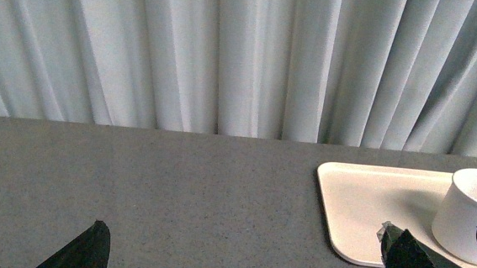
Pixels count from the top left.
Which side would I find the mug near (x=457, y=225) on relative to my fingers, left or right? right
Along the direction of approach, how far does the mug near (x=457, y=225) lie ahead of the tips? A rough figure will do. 22cm
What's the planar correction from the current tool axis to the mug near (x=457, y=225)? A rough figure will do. right 28cm and down 19cm
